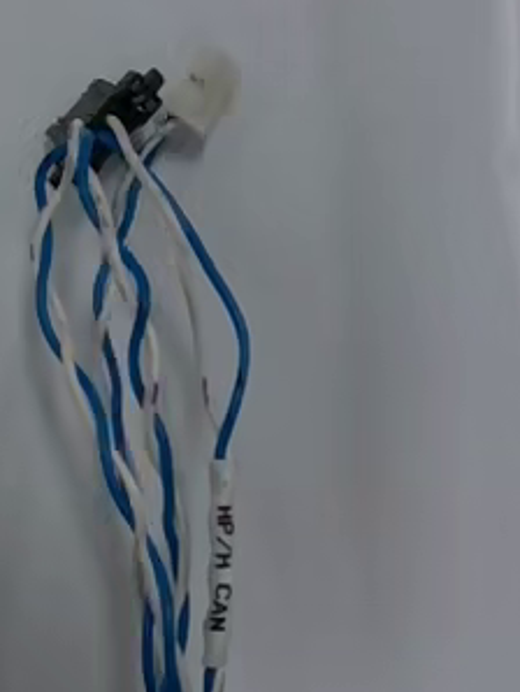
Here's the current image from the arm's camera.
**Report the depth value at the spot at pixel <103, 147>.
a: 20.0 cm b: 10.7 cm**
b

**How far away from the viewer does the spot at pixel <121, 354> sit?
a: 20.6 cm b: 10.8 cm**
b

**does the camera sit more than 5 cm from the spot at pixel <358, 191>
a: No b: Yes**
b

**distance from camera to the spot at pixel <309, 505>?
a: 24.2 cm b: 11.3 cm c: 52.1 cm**
b

**how far the spot at pixel <358, 191> from the spot at pixel <103, 147>
a: 3.0 cm b: 1.8 cm**
a

**what depth is the spot at pixel <117, 96> at
a: 22.6 cm b: 15.5 cm c: 10.6 cm**
c

**Work out how far the spot at pixel <147, 135> is from the camera's viewpoint.
a: 7.0 cm b: 4.6 cm c: 10.8 cm d: 16.5 cm**
c

**Quick one: depth of the spot at pixel <240, 637>?
a: 11.2 cm b: 5.4 cm**
a

